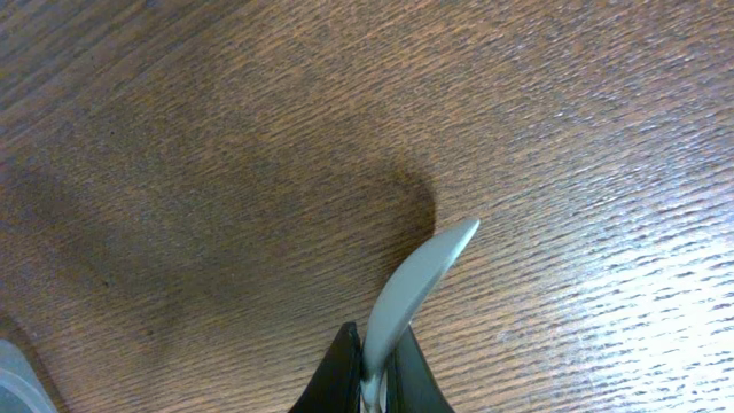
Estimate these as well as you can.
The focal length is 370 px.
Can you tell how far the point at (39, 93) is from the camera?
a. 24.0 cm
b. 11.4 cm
b

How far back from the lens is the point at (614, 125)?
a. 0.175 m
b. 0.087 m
b

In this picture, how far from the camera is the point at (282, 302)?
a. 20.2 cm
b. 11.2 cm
b

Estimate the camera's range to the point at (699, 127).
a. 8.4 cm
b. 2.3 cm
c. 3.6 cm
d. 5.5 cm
a

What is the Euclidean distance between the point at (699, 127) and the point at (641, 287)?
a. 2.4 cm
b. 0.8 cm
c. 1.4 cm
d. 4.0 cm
d

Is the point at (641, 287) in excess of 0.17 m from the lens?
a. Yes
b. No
b

